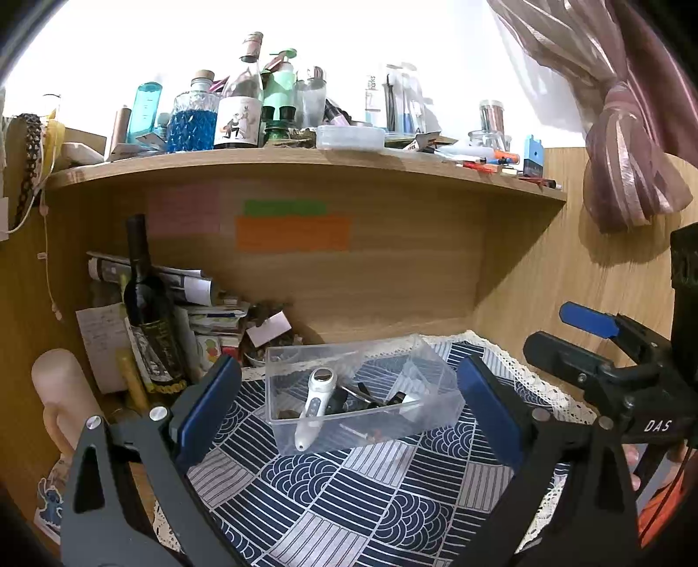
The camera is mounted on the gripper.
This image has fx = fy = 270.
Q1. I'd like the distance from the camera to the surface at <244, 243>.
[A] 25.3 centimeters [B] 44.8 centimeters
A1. B

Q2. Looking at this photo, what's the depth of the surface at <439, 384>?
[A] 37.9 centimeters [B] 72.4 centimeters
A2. A

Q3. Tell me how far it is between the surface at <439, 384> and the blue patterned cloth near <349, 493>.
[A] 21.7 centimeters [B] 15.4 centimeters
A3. A

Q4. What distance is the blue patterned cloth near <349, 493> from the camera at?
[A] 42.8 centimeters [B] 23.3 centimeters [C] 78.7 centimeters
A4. B

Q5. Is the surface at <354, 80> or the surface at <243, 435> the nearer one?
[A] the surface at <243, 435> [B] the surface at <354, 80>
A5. A

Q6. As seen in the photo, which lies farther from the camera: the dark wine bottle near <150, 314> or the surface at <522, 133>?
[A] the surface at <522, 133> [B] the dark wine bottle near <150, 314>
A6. A

